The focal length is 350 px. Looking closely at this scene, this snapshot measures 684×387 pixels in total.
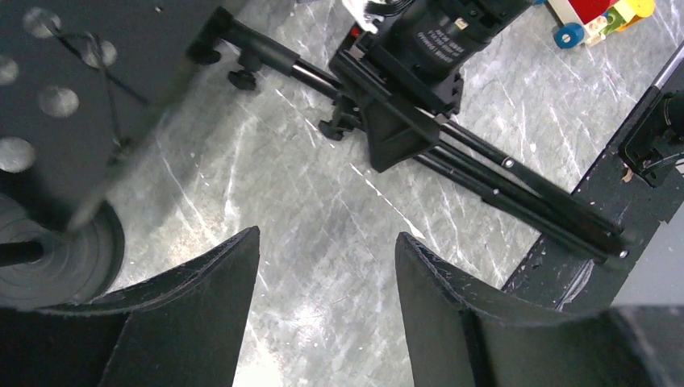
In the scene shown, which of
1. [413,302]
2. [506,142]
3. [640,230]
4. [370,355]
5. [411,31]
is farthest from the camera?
[640,230]

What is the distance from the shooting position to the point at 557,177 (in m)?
0.41

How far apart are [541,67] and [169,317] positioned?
47.9 centimetres

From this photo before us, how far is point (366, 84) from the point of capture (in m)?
0.26

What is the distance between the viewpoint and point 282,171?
1.101 feet

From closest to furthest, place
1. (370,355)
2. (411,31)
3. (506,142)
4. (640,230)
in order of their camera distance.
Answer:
(411,31)
(370,355)
(506,142)
(640,230)

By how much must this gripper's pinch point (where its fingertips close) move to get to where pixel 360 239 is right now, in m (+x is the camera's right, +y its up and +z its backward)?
(0.026, -0.026, -0.197)

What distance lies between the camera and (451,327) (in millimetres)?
76

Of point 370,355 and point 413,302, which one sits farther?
point 370,355

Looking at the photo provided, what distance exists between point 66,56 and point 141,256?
0.537 ft

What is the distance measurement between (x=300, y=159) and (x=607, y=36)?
0.43m

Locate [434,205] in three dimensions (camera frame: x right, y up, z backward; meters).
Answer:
(0.098, -0.011, -0.368)

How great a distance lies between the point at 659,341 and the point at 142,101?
0.969 feet

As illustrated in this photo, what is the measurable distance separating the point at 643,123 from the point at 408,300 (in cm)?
48.8

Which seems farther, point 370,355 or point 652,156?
point 652,156

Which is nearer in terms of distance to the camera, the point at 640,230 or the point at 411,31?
the point at 411,31

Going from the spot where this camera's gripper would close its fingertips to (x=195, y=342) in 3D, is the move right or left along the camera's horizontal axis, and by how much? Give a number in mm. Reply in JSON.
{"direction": "left", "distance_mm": 29}

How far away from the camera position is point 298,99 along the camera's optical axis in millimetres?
346

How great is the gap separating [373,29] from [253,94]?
0.14m

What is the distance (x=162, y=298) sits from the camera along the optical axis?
7.4cm

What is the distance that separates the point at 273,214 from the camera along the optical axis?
0.33m

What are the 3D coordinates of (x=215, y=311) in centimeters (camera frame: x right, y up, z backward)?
(-3.5, -3.2, -9.6)

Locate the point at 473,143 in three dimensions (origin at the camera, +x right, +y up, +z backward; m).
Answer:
(0.133, 0.053, -0.349)

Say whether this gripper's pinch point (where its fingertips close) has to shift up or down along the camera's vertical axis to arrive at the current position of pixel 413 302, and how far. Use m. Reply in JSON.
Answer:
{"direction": "down", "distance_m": 0.017}

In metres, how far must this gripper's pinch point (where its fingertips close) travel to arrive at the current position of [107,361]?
0.10

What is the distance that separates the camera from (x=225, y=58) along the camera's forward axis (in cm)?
33.4

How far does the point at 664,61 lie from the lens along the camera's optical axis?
0.47 m
